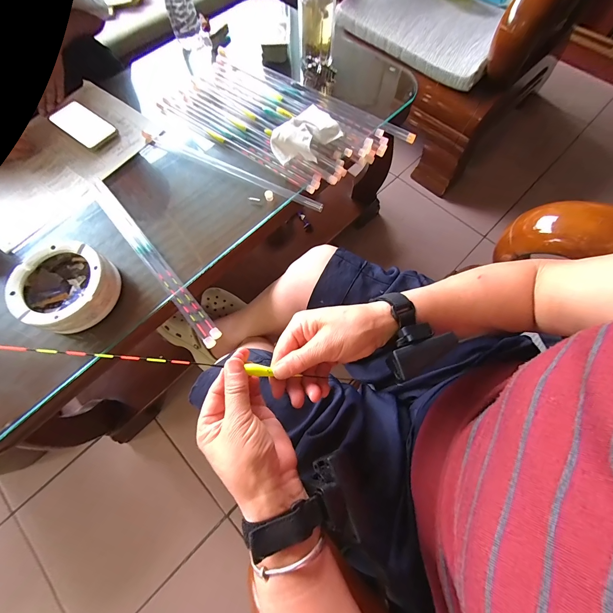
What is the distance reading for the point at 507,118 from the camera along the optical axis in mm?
1121

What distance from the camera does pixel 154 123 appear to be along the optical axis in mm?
634

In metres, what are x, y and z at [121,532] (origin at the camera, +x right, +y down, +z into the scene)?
(-0.497, 0.610, 0.766)

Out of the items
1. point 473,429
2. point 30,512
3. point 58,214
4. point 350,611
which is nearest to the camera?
point 350,611

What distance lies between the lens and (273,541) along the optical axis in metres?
0.219

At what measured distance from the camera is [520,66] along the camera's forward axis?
0.796 metres

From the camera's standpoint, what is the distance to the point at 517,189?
4.239 ft

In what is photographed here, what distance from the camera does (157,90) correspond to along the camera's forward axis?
31.34 inches

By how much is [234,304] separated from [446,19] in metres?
1.047

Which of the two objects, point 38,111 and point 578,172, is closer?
point 38,111

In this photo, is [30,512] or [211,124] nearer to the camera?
[211,124]

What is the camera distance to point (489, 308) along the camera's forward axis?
0.316 m

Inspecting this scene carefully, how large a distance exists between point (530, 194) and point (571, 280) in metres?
1.256

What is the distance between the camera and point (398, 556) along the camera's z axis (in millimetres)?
321

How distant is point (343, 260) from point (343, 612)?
381 millimetres

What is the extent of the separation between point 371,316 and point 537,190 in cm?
139.2

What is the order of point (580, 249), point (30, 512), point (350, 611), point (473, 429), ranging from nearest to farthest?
point (350, 611)
point (473, 429)
point (580, 249)
point (30, 512)

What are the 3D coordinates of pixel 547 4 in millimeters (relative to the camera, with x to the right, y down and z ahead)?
(549, -688, 649)

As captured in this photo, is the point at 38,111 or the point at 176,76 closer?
the point at 38,111

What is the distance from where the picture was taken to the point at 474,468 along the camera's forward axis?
0.231 m

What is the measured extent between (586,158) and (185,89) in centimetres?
162.3

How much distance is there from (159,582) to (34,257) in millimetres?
843

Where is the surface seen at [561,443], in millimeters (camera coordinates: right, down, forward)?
(166, 89, 185)
